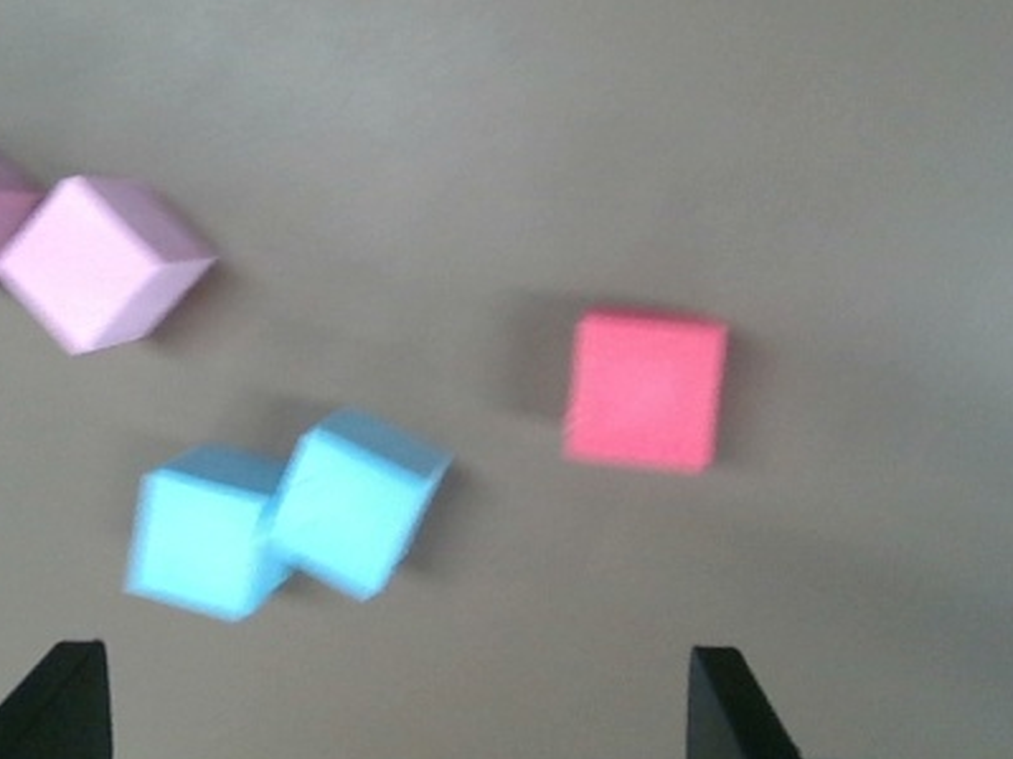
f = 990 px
Input: distance from the light blue foam cube at [359, 483] to the red block at [646, 382], in cm? Format: JSON
Output: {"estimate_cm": 13.8}
Input: How wide must the gripper open to fit around the red block, in cm? Format: JSON
Output: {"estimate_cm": 6.2}
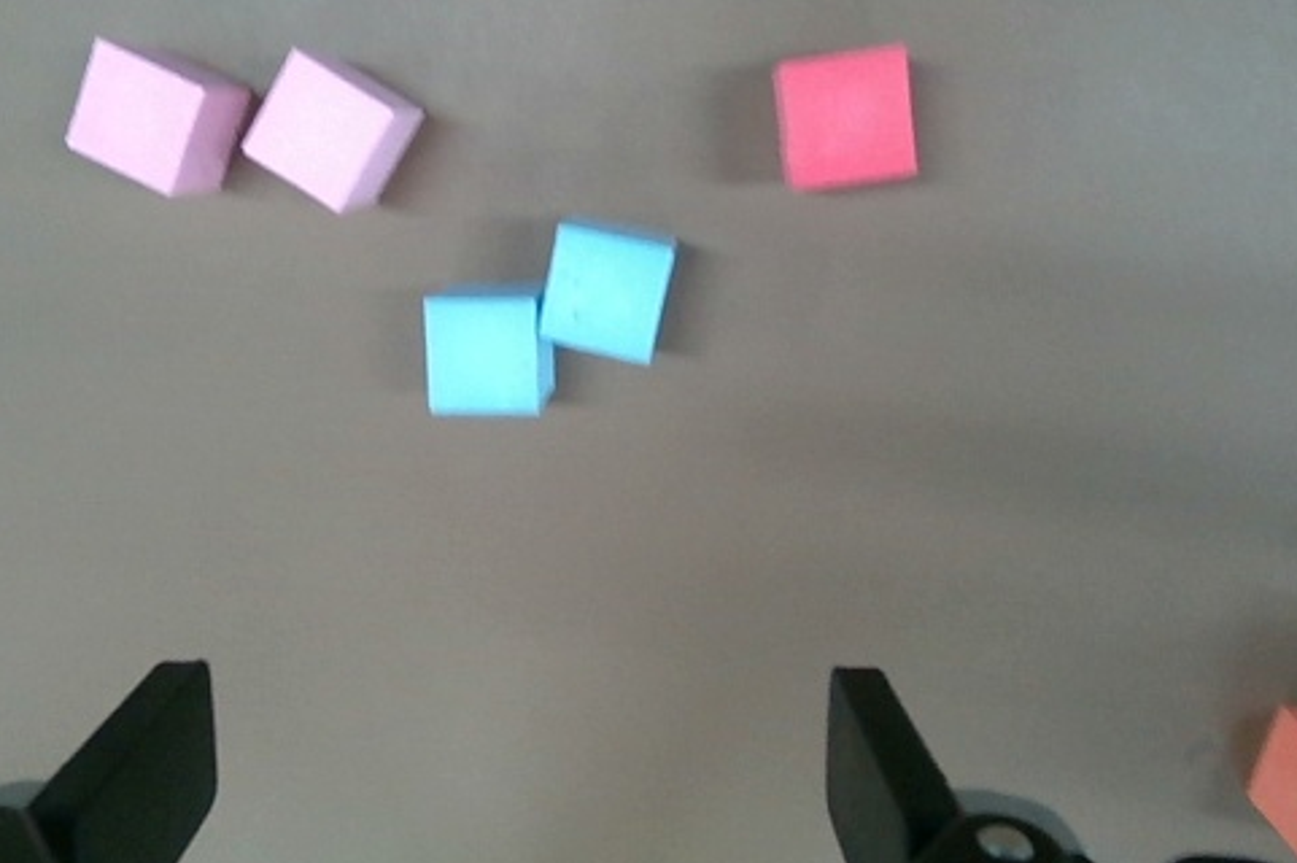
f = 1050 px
Input: distance from the light blue foam cube at [610, 273] to the red block at [842, 103], in cm? Format: JSON
Output: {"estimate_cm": 14.1}
Input: How wide must the gripper open to fit around the light blue foam cube at [610, 273], in cm? Format: JSON
Output: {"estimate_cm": 6.1}
